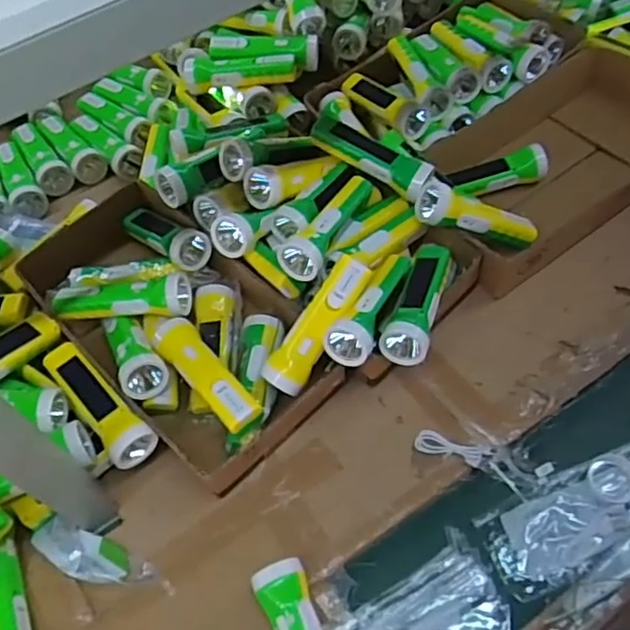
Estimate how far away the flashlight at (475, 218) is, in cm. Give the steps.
Endpoints: (418, 195), (531, 245)
Real size ≈ 16.3 cm
Size in the image = sqrt((531 - 418)^2 + (245 - 195)^2) = 124 px
Focal length ≈ 650 px
Depth = focal length * real size / size in the image = 650 * 16.3 / 124 = 85.4 cm
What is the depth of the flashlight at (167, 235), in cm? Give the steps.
Endpoints: (129, 213), (208, 263)
Real size ≈ 13.2 cm
Size in the image = sqrt((208 - 129)^2 + (263 - 213)^2) = 93 px
Depth = focal length * real size / size in the image = 650 * 13.2 / 93 = 92.3 cm
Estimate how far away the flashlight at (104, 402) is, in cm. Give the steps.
Endpoints: (48, 352), (145, 460)
Real size ≈ 17.0 cm
Size in the image = sqrt((145 - 48)^2 + (460 - 352)^2) = 145 px
Depth = focal length * real size / size in the image = 650 * 17.0 / 145 = 76.2 cm
